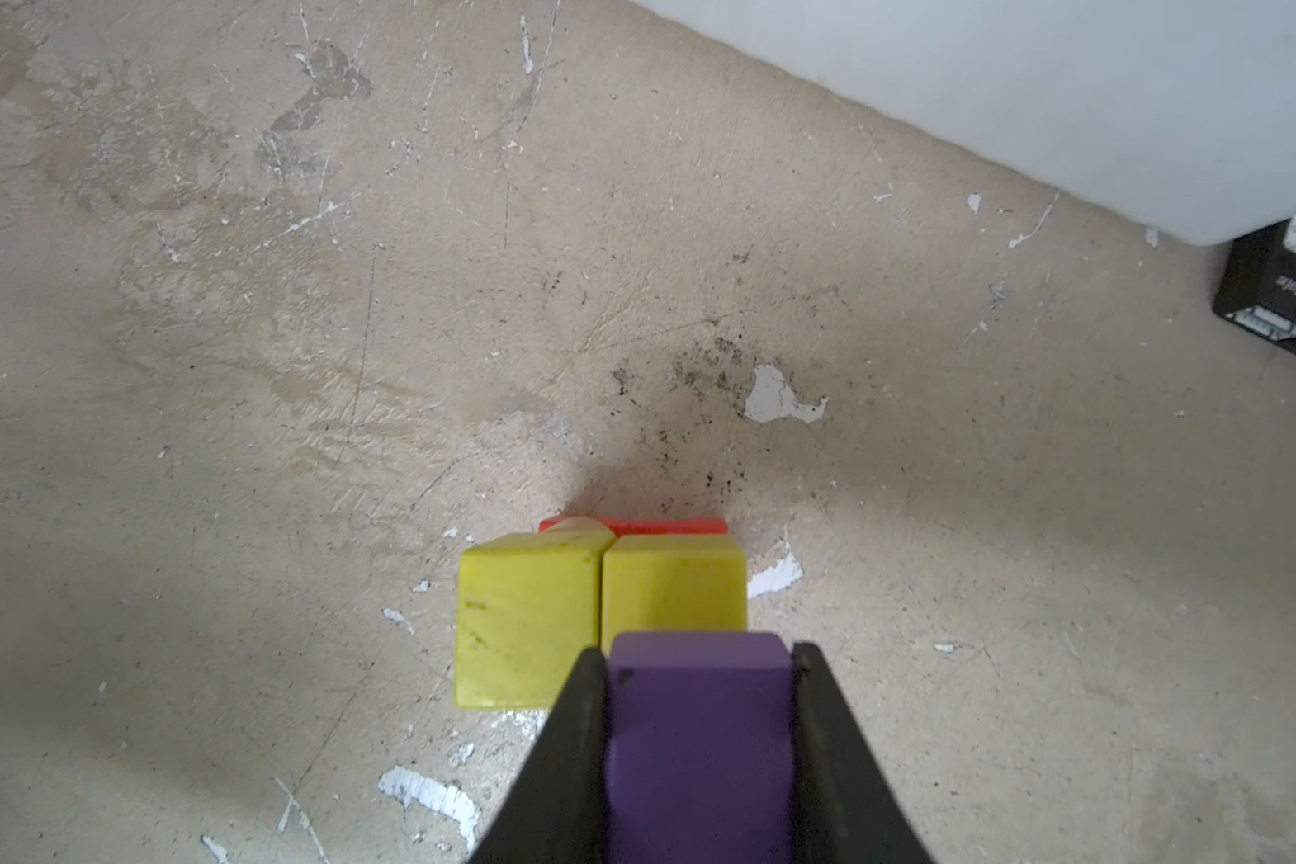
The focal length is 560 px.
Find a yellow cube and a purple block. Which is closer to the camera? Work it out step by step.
Yellow cube: at (528, 577), depth ≈ 11.3 cm
Purple block: at (699, 769), depth ≈ 7.9 cm
Compare the depths: 7.9 < 11.3
Closer to the camera: purple block
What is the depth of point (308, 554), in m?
0.203
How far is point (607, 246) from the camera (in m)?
0.222
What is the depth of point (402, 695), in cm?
19.5
